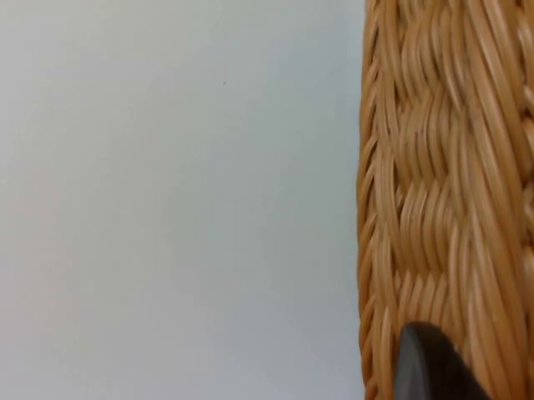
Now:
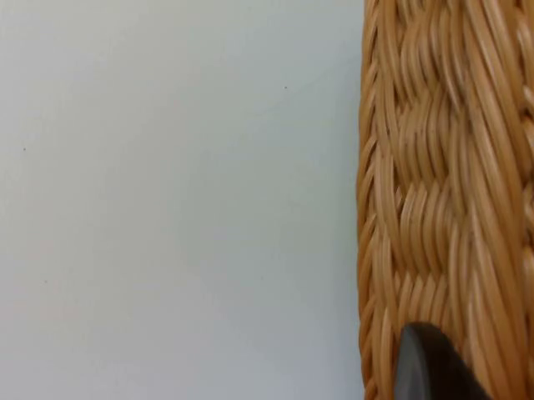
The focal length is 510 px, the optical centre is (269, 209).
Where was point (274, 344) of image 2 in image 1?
[221, 348]
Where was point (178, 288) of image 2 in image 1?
[116, 297]
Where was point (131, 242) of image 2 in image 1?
[63, 253]
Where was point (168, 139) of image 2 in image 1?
[100, 146]
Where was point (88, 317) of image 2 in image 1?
[19, 331]
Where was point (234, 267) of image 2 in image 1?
[175, 273]
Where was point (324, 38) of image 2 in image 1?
[262, 38]
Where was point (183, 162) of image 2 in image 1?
[116, 169]
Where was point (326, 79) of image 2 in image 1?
[266, 79]
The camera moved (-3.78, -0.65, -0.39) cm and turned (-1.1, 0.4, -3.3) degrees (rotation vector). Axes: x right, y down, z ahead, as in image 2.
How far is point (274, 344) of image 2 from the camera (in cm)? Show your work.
Same point in image 1: (221, 348)
Lens distortion: small
With the camera's turn undone = (221, 348) rotated by (1.1, -0.4, 3.3) degrees = (210, 335)
Disparity in x = 210 - 274 = -64 px
Pixels from centre = 210 - 269 = -59 px
Depth = (focal length · move right - pixels from centre · move ahead) / disparity = (510 · (-3.78) - (-59) · (-0.39)) / (-64) = (-1927.8 - 23.01) / (-64) = -1950.81 / (-64) = 30.5 cm
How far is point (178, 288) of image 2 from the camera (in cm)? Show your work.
Same point in image 1: (116, 297)
Lens distortion: small
With the camera's turn undone = (116, 297) rotated by (1.1, -0.4, 3.3) degrees = (108, 278)
Disparity in x = 108 - 178 = -70 px
Pixels from centre = 108 - 269 = -161 px
Depth = (focal length · move right - pixels from centre · move ahead) / disparity = (510 · (-3.78) - (-161) · (-0.39)) / (-70) = (-1927.8 - 62.79) / (-70) = -1990.59 / (-70) = 28.4 cm
